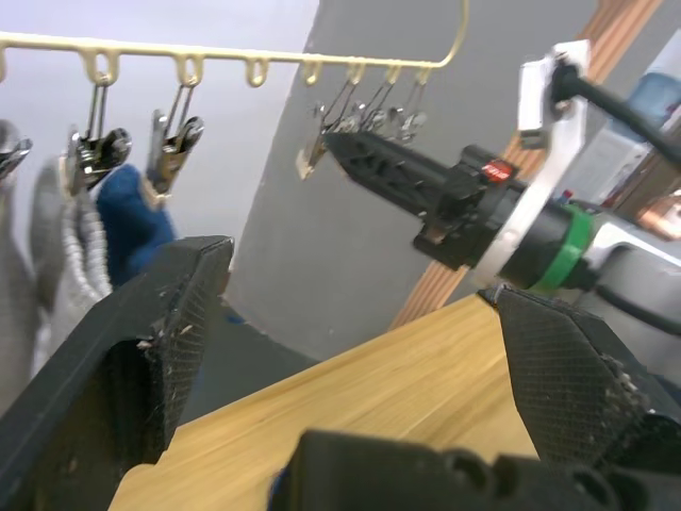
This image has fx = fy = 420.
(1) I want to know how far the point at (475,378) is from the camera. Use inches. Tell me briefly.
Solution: It's about 18.9 inches away.
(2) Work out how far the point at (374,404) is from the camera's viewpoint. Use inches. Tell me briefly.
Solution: Looks like 16.6 inches.
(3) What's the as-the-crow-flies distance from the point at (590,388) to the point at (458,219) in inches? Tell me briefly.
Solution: About 5.7 inches, straight-line.
